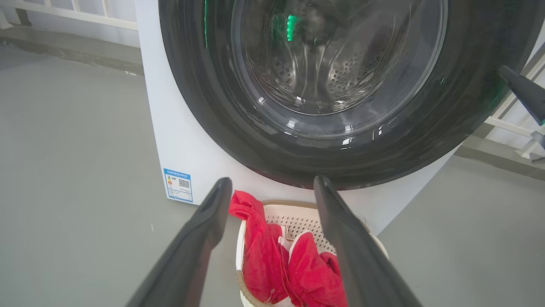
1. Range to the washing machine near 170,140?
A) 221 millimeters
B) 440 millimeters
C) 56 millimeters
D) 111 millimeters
B) 440 millimeters
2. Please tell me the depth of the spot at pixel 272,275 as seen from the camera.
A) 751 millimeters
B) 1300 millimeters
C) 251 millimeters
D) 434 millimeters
D) 434 millimeters
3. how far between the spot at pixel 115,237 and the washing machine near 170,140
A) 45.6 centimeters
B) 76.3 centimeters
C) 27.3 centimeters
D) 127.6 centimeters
C) 27.3 centimeters
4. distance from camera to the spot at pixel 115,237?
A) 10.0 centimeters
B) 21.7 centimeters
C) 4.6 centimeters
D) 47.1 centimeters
D) 47.1 centimeters
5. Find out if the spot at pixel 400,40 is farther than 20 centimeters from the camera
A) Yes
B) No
A) Yes
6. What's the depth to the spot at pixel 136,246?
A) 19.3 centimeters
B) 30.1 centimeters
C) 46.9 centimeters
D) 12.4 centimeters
C) 46.9 centimeters
